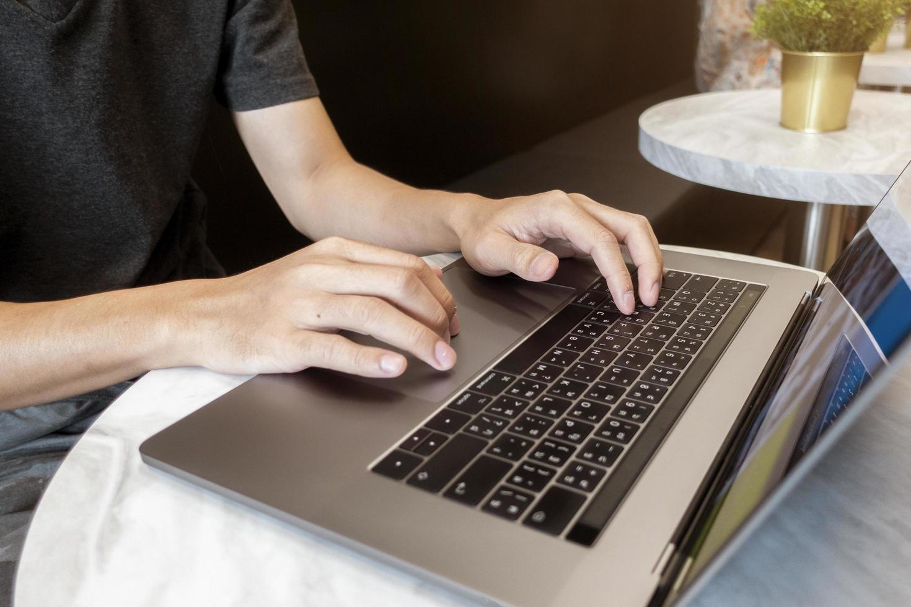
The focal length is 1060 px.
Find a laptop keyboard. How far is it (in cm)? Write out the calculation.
Position in the image: (576, 407)
Opposite edges: (442, 494), (761, 287)
Apparent size = sqrt((761 - 442)^2 + (494 - 287)^2) = 380 px
Real size ≈ 21.2 cm
Depth = focal length * real size / apparent size = 1060 * 21.2 / 380 = 59.1 cm
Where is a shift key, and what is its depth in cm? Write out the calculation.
Position in the image: (447, 462)
Opposite edges: (416, 486), (480, 438)
Apparent size = sqrt((480 - 416)^2 + (486 - 438)^2) = 80 px
Real size ≈ 4.2 cm
Depth = focal length * real size / apparent size = 1060 * 4.2 / 80 = 55.6 cm
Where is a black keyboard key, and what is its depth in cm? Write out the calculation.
Position in the image: (541, 340)
Opposite edges: (503, 371), (585, 308)
Apparent size = sqrt((585 - 503)^2 + (371 - 308)^2) = 103 px
Real size ≈ 6.7 cm
Depth = focal length * real size / apparent size = 1060 * 6.7 / 103 = 69.0 cm
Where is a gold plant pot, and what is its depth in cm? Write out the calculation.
Position in the image: (818, 89)
Opposite edges: (794, 129), (840, 52)
Apparent size = sqrt((840 - 794)^2 + (129 - 52)^2) = 90 px
Real size ≈ 10.3 cm
Depth = focal length * real size / apparent size = 1060 * 10.3 / 90 = 121.3 cm
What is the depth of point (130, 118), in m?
0.961
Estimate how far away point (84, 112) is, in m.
0.909
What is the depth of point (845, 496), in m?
0.559
